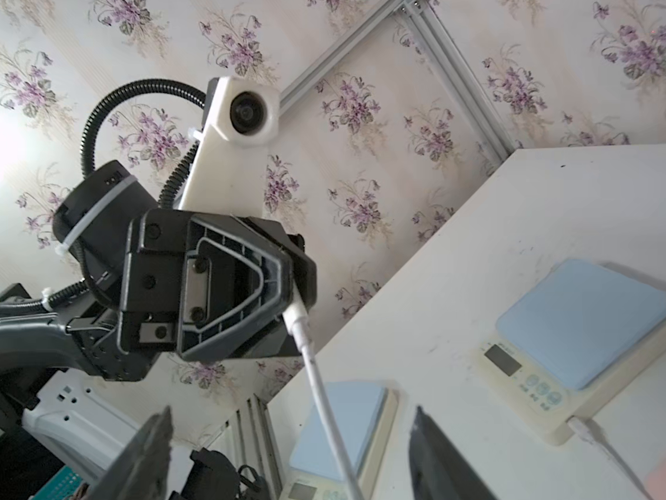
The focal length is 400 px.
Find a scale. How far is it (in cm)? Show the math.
Pixel: (589, 328)
Edge pixels: (506, 403), (640, 281)
Size in the image = sqrt((640 - 506)^2 + (403 - 281)^2) = 181 px
True size ≈ 17.4 cm
Distance from the camera = focal length * true size / size in the image = 400 * 17.4 / 181 = 38.5 cm
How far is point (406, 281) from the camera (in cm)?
74.4
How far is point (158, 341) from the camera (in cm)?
19.9
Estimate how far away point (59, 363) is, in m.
0.36
